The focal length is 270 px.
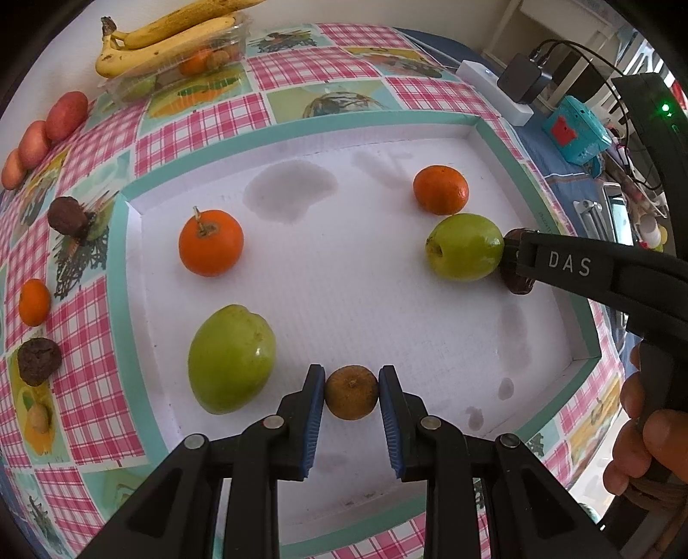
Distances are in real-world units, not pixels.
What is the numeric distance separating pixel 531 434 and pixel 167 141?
0.34 metres

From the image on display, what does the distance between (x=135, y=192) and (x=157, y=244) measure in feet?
0.13

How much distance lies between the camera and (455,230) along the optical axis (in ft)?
0.42

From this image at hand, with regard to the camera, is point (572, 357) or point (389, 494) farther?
point (572, 357)

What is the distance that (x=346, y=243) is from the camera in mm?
151

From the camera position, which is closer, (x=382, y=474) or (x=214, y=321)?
(x=214, y=321)

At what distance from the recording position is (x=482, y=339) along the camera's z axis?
150mm

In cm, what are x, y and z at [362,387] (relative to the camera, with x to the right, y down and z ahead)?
(0.6, 3.6, 10.9)

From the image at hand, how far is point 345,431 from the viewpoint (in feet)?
0.42

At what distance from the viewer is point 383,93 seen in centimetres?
19.0

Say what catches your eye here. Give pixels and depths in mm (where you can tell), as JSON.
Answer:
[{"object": "small orange", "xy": [34, 303]}, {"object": "small brownish round fruit", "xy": [351, 391], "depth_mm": 108}, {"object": "clear fruit box", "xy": [188, 69]}]

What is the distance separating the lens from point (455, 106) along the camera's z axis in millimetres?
202

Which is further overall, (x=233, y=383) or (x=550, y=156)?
(x=550, y=156)

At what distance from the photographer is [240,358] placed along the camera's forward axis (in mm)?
98

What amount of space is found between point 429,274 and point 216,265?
119mm

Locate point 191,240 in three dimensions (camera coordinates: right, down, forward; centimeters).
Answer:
(-7.6, -3.0, 10.9)

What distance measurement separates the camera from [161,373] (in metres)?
0.12
